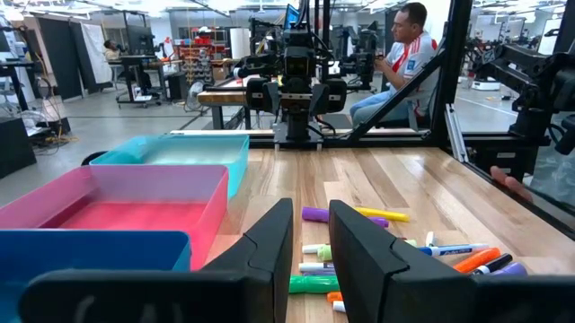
Can you see whether the spot at (15, 39) or the spot at (292, 179) is farther from the camera?
the spot at (15, 39)
How far away from the viewer does the spot at (364, 255) sit?
0.07 m
From the camera's point of view, is the spot at (281, 178) more than 0.9 m away? Reply YES or NO.
NO
Relative to the spot at (310, 196), how far back does the spot at (108, 116) sit?
3.31 m
Compute the depth of the spot at (63, 139) in camera coordinates.
3.10 m
Please determine how far apart the spot at (108, 116) and the spot at (281, 178) are.
4.07 m
